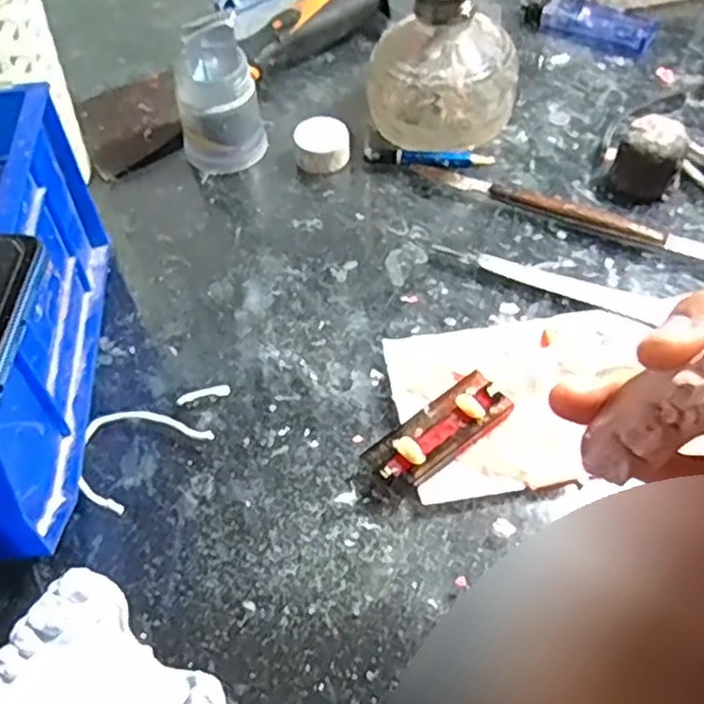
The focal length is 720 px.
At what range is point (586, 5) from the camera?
1.455 feet

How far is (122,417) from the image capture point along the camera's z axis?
0.290 m

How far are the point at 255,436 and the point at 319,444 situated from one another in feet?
0.084

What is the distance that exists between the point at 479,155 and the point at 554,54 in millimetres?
116

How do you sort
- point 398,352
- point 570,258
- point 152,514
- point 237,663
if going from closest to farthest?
point 237,663 < point 152,514 < point 398,352 < point 570,258

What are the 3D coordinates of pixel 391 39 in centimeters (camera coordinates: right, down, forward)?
(2.0, -16.1, 37.8)

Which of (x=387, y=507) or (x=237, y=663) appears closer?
(x=237, y=663)

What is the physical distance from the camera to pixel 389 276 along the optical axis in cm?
33.6

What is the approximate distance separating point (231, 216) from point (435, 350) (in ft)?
0.435

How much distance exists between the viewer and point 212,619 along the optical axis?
0.801 ft

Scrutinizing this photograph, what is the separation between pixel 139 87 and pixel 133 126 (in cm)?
3.7

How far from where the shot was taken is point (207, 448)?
28.2 centimetres

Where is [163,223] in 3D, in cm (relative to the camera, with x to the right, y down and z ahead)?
(-9.5, -6.4, 36.3)

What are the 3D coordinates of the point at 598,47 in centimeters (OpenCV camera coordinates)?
(14.6, -18.0, 43.9)

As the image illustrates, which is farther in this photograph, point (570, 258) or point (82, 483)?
point (570, 258)

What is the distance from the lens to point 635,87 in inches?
16.31

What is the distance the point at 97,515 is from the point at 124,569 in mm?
25

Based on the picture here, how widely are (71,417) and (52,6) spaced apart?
341 mm

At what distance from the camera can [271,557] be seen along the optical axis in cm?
25.8

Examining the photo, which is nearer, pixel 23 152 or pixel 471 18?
pixel 23 152

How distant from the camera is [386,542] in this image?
0.261 metres

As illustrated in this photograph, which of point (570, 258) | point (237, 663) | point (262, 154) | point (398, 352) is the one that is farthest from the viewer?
point (262, 154)

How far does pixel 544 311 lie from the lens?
322 millimetres
